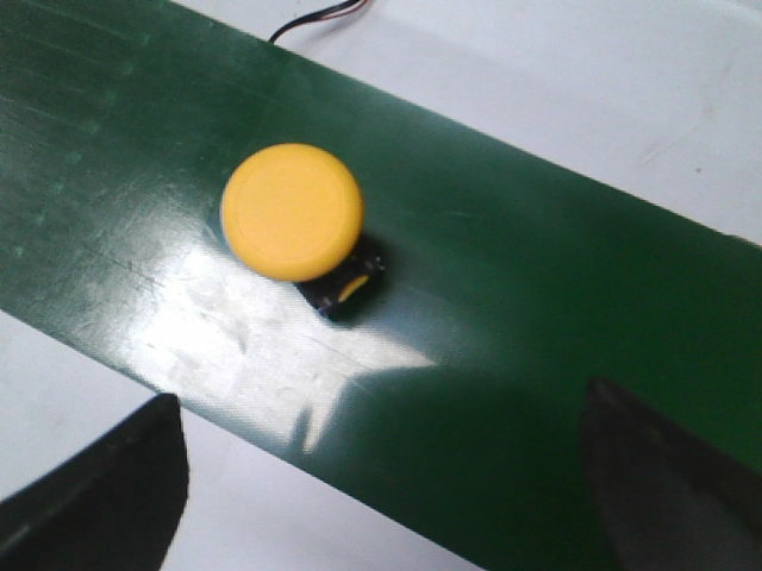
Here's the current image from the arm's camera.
Prompt: Lateral offset, tool tip to the yellow button?
Response: Left by 2.6 cm.

Prompt: How far forward of the tool tip is the yellow button, along the tool axis?
Response: About 5.4 cm.

Prompt: In the wrist cam view, is the yellow button up or down from where the gripper points, and by how much?
Response: Up by 3.4 cm.

